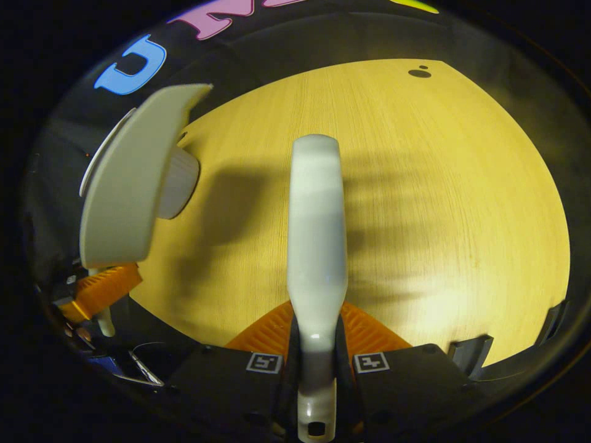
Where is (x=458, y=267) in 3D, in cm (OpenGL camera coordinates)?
(18.1, -5.8, -15.8)

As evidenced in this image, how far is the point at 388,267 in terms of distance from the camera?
0.196 metres

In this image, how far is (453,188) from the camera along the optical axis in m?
0.186

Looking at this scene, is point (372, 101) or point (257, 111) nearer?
point (372, 101)

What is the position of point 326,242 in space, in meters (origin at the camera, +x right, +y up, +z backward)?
(0.016, -0.012, -0.099)

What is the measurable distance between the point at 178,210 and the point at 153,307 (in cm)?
30.4

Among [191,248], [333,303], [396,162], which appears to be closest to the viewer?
[333,303]

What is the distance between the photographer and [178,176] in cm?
36.3

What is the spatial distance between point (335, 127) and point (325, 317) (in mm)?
322

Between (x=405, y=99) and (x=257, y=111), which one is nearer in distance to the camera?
(x=405, y=99)

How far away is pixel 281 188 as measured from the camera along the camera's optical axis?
0.982ft

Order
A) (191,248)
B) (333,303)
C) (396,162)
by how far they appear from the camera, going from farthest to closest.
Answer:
1. (191,248)
2. (396,162)
3. (333,303)

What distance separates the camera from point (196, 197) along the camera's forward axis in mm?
399

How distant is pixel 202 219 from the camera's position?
0.362 m

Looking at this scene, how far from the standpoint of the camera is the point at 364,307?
0.191m

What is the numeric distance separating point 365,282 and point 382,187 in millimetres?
134

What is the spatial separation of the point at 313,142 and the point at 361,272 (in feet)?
0.543

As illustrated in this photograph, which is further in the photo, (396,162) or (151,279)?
(151,279)

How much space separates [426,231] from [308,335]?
183mm

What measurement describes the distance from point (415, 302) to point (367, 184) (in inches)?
6.93

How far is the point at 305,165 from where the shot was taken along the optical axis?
11.3cm

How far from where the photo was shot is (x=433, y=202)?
195 mm

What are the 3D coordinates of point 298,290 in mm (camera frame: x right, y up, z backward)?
(1, -40, -95)
